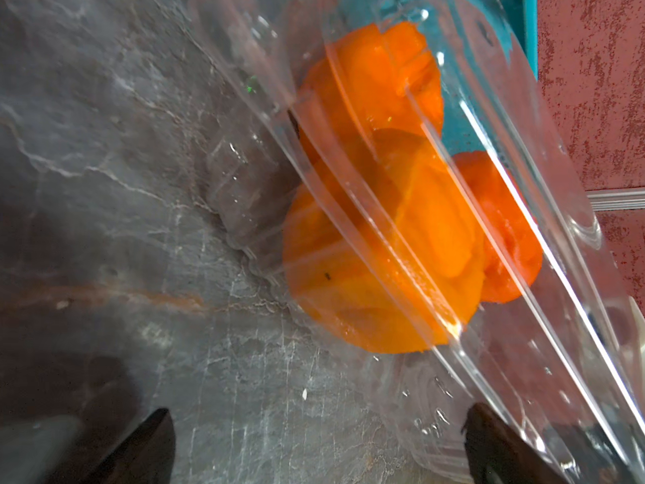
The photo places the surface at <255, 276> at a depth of 14.7cm.
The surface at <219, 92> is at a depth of 13.0cm.
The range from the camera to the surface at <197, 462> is 12.1cm.
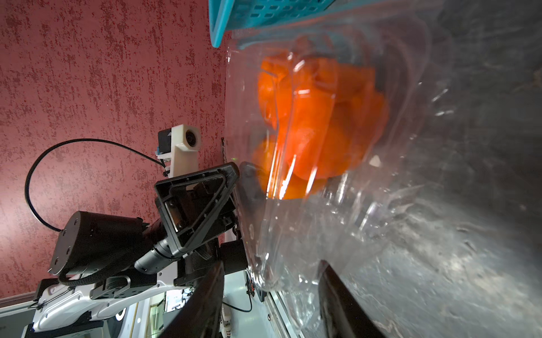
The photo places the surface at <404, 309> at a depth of 13.7cm.
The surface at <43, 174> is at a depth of 48.4cm.
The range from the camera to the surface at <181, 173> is 23.5cm.
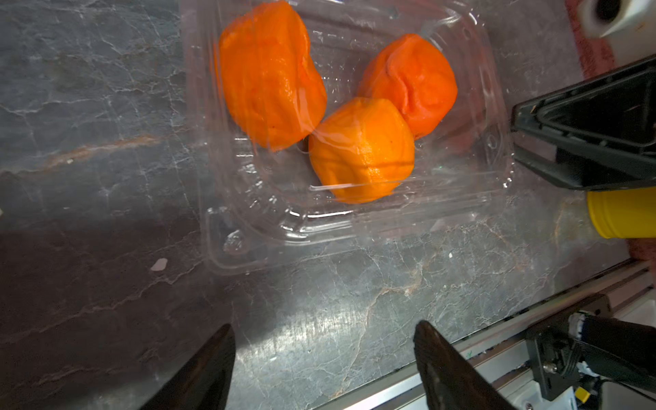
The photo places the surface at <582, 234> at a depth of 35.9cm.
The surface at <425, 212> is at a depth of 23.5cm.
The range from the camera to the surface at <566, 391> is 28.2cm.
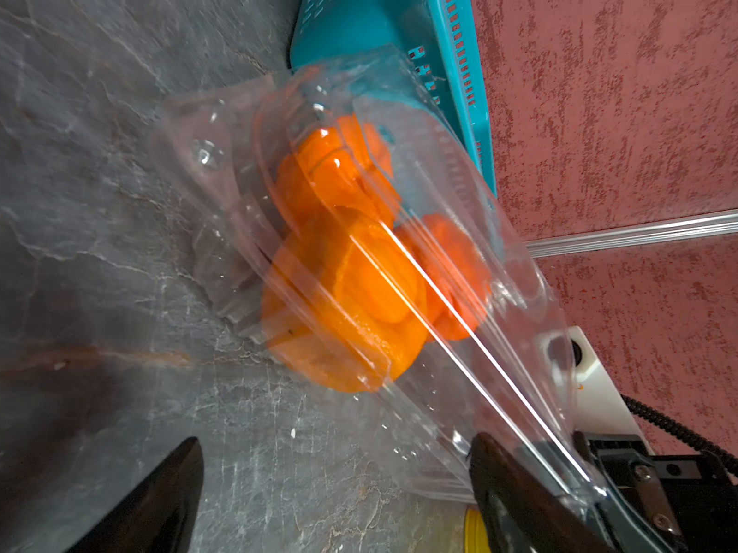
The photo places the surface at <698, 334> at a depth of 69.0cm.
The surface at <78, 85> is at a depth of 9.6cm.
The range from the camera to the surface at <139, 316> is 10.8cm.
